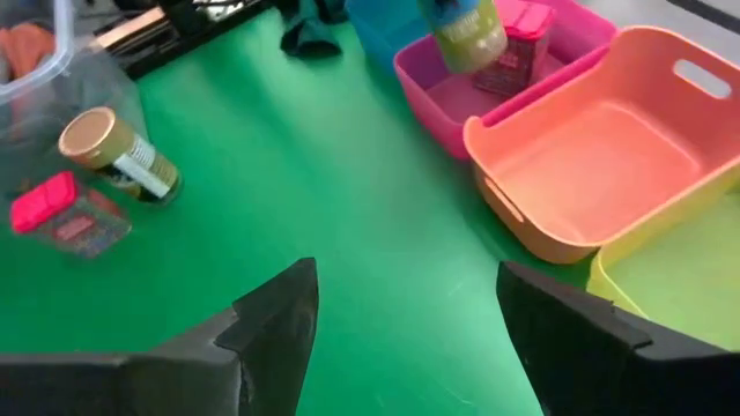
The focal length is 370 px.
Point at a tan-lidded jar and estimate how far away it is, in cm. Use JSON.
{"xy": [101, 143], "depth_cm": 35.1}
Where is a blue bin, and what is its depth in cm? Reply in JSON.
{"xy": [389, 22], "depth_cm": 49.7}
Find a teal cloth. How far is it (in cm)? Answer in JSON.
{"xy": [309, 41], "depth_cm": 49.2}
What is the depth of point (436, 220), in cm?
36.2
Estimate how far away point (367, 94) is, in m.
0.463
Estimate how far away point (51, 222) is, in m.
0.371
